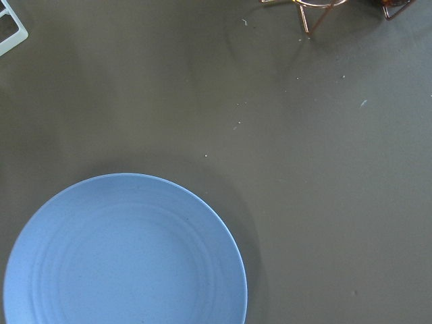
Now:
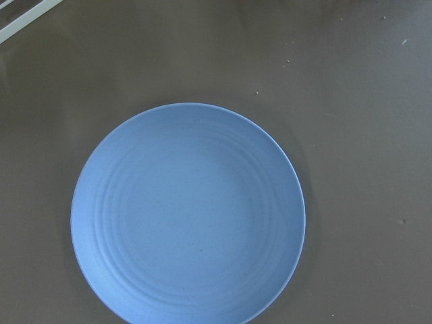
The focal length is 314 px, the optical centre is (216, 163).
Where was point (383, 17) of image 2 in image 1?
[342, 76]
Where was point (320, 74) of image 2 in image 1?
[273, 137]
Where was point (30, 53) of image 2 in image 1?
out of view
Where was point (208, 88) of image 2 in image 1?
[155, 150]
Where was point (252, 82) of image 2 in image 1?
[201, 144]
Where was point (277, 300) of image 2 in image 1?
out of view
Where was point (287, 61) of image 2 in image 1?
[239, 123]
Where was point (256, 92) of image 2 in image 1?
[206, 155]
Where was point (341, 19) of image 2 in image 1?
[297, 78]
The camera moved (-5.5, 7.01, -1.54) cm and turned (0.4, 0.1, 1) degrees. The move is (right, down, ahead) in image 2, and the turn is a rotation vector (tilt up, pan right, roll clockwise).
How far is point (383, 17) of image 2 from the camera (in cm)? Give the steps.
Match in image 1: (342, 76)
Lens distortion: small
With the camera's turn undone = (342, 76) rotated by (-0.4, -0.1, -1) degrees = (340, 76)
Parallax in y = 76 − 17 = 59 px
Pixels from centre = 76 − 163 = -87 px
Depth = (focal length × move down − pixels from centre × move ahead) ÷ parallax = (314 × 7.01 − (-87) × (-1.54)) ÷ 59 = (2201.14 − 133.98) ÷ 59 = 2067.16 ÷ 59 = 35.0 cm
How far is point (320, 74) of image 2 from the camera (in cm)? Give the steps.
Match in image 1: (273, 137)
Lens distortion: small
With the camera's turn undone = (273, 137) rotated by (-0.4, -0.1, -1) degrees = (272, 138)
Parallax in y = 138 − 74 = 64 px
Pixels from centre = 138 − 163 = -25 px
Depth = (focal length × move down − pixels from centre × move ahead) ÷ parallax = (314 × 7.01 − (-25) × (-1.54)) ÷ 64 = (2201.14 − 38.5) ÷ 64 = 2162.64 ÷ 64 = 33.8 cm
